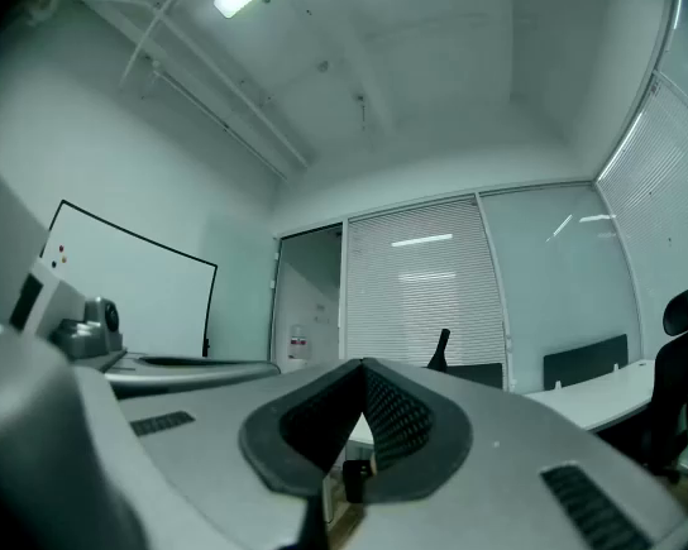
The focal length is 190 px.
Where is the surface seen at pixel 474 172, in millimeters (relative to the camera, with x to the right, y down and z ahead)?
(1154, -928, 1342)

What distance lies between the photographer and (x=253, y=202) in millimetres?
2150

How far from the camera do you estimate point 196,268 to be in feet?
4.175

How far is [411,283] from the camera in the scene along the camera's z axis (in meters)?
1.419

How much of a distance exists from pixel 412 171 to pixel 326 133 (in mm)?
1307

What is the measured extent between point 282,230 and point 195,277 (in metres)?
1.217

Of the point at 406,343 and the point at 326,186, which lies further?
the point at 326,186

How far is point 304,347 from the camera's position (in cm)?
249.9

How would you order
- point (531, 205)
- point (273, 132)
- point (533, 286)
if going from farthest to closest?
1. point (273, 132)
2. point (531, 205)
3. point (533, 286)

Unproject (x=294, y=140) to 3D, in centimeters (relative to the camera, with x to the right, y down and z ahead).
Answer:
(-70.9, -177.8, 222.8)

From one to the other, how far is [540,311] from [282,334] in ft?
8.758

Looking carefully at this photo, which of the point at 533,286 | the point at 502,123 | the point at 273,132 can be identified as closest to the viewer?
the point at 533,286

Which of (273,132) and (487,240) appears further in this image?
(273,132)

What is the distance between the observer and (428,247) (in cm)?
142.7

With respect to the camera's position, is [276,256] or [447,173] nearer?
[447,173]

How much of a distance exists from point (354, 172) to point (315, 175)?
0.593 m

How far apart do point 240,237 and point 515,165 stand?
2.817 m

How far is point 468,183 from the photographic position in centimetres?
135.0

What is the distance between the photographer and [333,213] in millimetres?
1964

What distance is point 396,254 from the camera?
5.060 ft

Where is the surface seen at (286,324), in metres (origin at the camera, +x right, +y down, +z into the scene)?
(-0.770, 0.653, 2.488)

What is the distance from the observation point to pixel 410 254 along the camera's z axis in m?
1.482

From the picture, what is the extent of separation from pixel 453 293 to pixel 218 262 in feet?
6.830
